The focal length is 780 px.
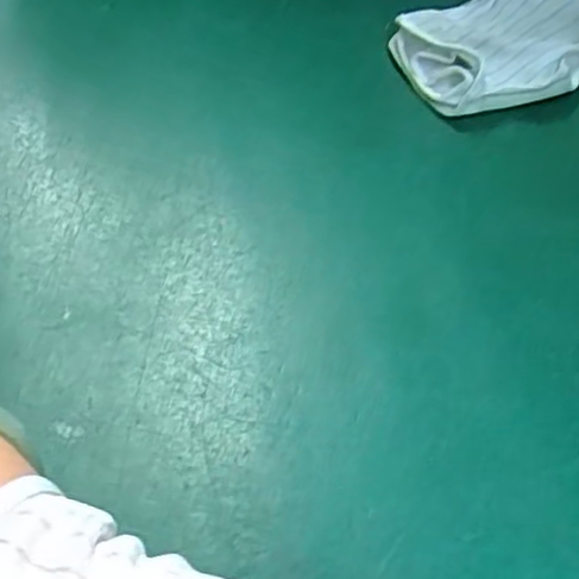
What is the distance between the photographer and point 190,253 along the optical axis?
344 millimetres

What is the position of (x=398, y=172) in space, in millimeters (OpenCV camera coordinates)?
(56, -60, 397)

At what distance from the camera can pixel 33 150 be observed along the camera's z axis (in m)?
0.37

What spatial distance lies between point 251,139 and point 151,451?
0.648 feet

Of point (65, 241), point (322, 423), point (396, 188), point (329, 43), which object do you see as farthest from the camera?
point (329, 43)

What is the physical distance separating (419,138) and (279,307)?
0.14 m

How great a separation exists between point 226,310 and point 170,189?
0.09 metres

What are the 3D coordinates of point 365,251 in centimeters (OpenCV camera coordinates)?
(3.5, -1.7, 35.7)

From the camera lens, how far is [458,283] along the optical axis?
13.36 inches

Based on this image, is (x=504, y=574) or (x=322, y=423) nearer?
(x=504, y=574)

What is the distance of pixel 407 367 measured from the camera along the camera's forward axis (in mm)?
312

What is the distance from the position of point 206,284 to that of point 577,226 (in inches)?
7.12

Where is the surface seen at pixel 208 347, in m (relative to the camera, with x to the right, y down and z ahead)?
(-0.032, 0.023, 0.314)

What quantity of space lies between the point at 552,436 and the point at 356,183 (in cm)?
16.0

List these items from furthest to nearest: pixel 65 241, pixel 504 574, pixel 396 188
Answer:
pixel 396 188 > pixel 65 241 > pixel 504 574

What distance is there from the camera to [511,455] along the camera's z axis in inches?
11.45

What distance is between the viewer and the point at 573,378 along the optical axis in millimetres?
314

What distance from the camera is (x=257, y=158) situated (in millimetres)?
406

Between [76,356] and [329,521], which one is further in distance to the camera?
[76,356]

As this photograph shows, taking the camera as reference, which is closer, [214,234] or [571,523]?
[571,523]

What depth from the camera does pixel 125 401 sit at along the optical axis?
29.8 centimetres

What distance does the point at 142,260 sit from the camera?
0.34 meters

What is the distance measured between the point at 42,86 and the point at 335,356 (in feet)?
0.76
